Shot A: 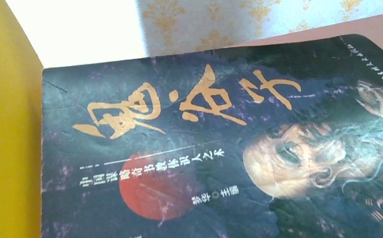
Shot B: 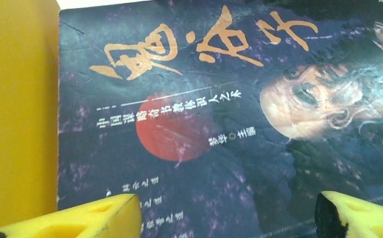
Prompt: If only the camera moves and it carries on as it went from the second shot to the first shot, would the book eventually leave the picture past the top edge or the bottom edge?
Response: the bottom edge

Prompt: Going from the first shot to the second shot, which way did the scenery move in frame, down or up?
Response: up

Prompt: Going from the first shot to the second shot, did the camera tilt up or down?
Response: down

